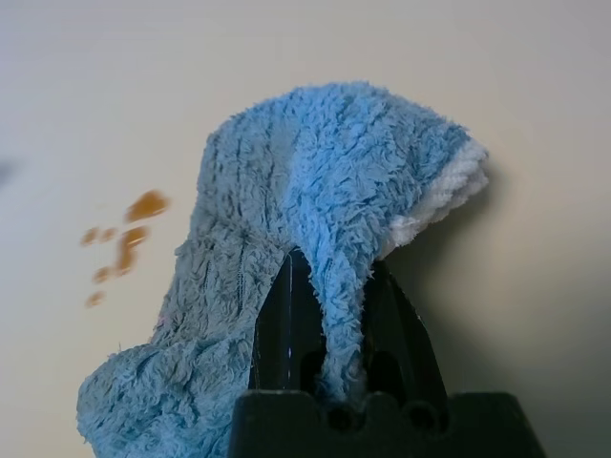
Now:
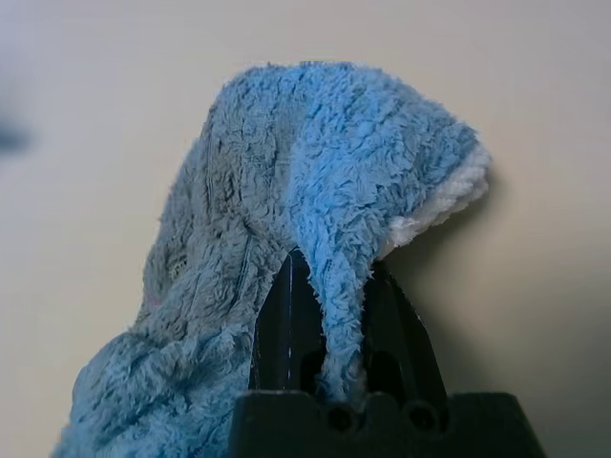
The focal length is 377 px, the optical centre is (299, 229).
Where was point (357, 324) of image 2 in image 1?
on the gripper
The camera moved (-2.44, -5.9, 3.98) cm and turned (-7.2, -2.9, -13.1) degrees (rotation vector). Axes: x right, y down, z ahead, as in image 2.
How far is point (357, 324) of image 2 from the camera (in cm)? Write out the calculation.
In image 1: it moves with the camera, so can't triangulate
Depth by eye ≈ 8.7 cm
